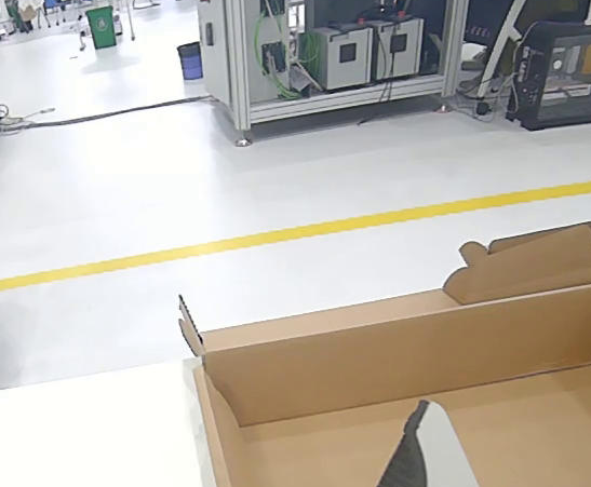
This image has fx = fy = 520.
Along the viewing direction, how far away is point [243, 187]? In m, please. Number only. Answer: 2.56
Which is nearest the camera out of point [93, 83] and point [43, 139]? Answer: point [43, 139]
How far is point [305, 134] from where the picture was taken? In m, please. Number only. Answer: 3.09
